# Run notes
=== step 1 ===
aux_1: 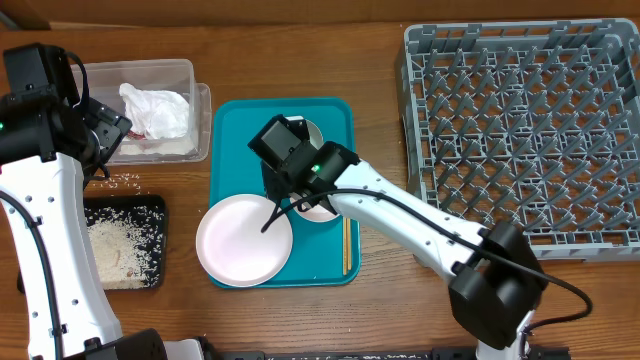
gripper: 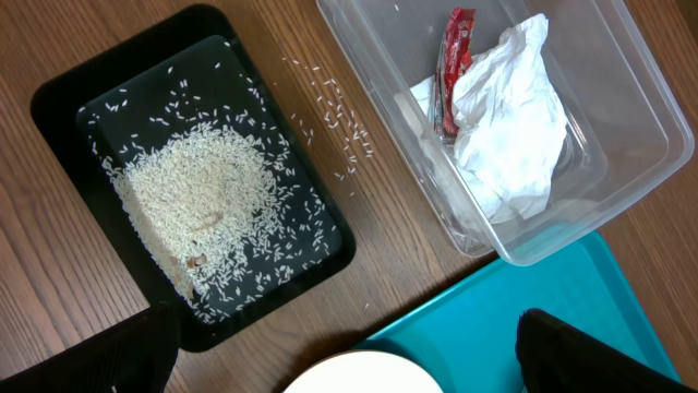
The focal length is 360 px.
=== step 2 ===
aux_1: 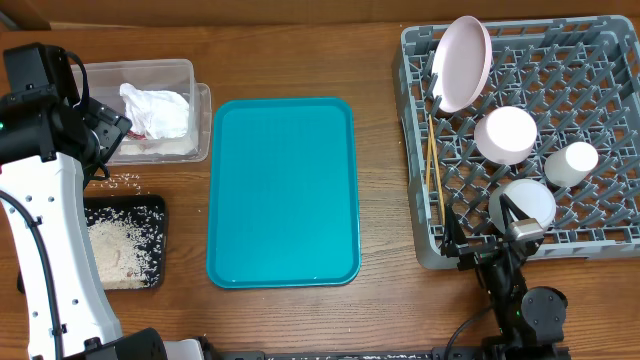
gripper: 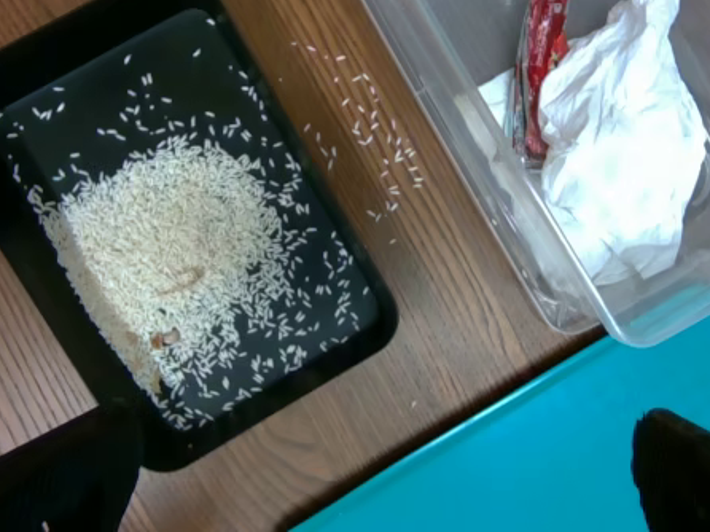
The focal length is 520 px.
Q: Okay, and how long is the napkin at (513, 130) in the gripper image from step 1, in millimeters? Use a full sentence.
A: Along its longest axis, the napkin at (513, 130) in the gripper image from step 1 measures 165 millimetres.
